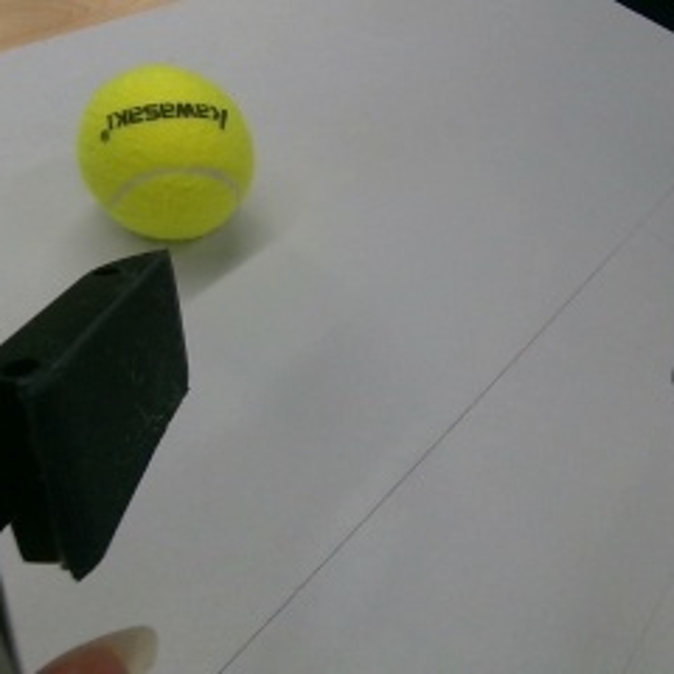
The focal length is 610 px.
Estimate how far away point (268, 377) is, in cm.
23.0
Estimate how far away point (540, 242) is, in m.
0.305
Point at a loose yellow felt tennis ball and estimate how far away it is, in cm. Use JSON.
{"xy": [164, 147], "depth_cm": 21.4}
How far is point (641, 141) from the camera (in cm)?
37.9
